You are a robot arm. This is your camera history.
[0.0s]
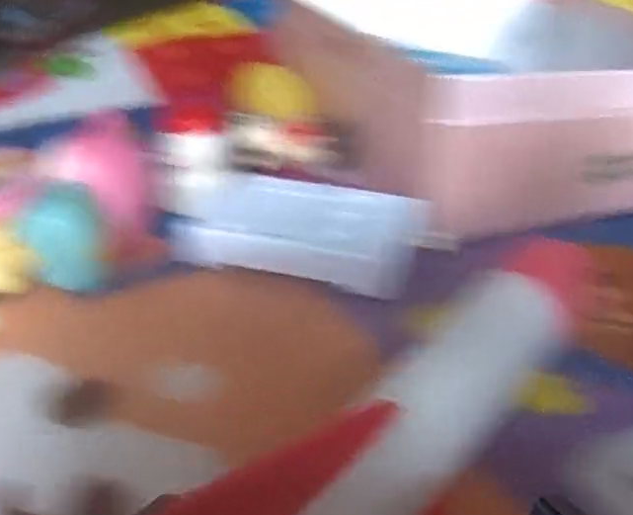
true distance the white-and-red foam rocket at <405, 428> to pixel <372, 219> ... 12.3 centimeters.
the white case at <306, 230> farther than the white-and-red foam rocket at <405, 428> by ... 10.6 centimeters.
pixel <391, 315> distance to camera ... 24.7 centimeters.
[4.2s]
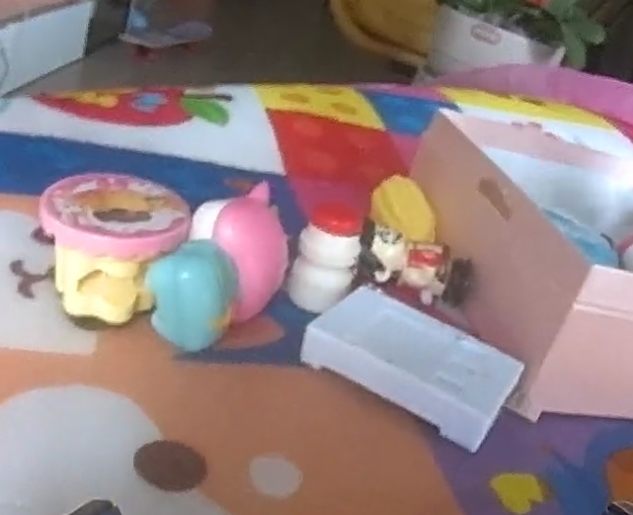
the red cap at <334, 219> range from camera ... 30.1 centimeters.
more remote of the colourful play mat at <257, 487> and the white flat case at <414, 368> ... The white flat case.
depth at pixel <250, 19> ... 353.0 centimeters.
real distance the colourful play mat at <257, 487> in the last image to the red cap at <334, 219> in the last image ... 12.4 centimeters.
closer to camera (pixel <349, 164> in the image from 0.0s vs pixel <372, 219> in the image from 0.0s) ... Pixel <372, 219> in the image from 0.0s.
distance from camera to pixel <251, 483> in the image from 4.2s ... 21.5 centimeters.
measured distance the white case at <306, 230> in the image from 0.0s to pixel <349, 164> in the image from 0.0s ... 8.6 centimeters.
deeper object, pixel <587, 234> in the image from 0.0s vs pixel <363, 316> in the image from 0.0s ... Pixel <587, 234> in the image from 0.0s.
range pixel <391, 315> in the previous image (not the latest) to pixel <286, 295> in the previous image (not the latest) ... 3.8 centimeters.
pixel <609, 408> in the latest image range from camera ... 29.3 centimeters.
